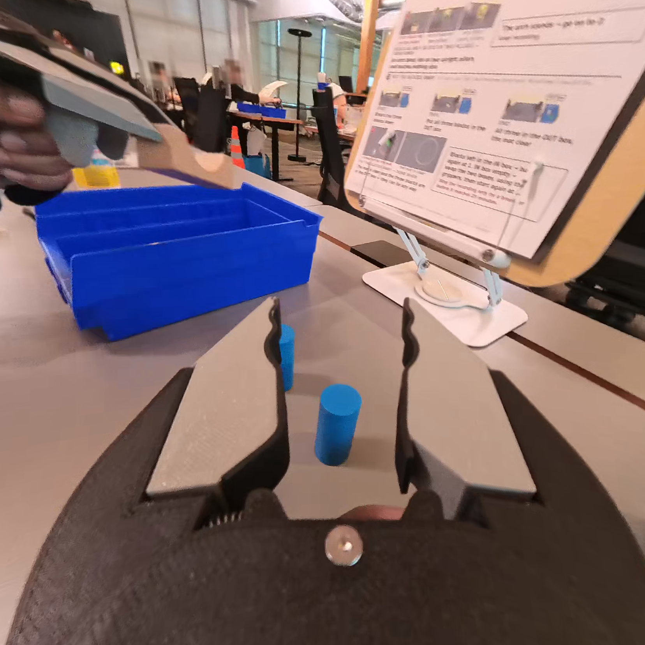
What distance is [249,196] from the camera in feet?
1.805

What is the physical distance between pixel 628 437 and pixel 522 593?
0.365 m

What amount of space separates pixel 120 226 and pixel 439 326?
505 millimetres

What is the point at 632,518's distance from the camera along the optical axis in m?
0.218

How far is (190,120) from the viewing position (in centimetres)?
417.7

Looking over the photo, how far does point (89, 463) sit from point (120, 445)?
217 millimetres

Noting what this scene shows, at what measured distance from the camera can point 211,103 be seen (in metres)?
2.111

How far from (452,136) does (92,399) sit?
1.438 ft

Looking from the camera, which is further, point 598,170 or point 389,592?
point 598,170

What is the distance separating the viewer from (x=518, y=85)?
29.0cm

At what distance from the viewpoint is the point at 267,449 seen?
69mm

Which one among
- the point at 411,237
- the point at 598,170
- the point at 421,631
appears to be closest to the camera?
the point at 421,631

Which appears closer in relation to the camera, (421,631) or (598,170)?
(421,631)

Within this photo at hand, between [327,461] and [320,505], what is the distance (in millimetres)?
31

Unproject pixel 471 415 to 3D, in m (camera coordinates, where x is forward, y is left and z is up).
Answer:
(0.074, -0.037, -0.023)

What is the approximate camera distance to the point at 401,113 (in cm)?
39.0

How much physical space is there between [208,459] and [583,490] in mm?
76

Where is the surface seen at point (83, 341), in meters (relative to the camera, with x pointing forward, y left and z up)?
(0.344, 0.246, -0.021)

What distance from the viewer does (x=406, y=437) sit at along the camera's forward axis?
70 mm

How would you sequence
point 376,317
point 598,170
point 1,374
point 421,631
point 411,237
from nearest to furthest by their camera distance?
point 421,631 → point 598,170 → point 1,374 → point 376,317 → point 411,237

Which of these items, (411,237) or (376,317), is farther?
(411,237)

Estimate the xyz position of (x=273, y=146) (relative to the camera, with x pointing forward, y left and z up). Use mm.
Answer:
(4443, 644, 2415)

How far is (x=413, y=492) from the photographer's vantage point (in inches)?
8.94
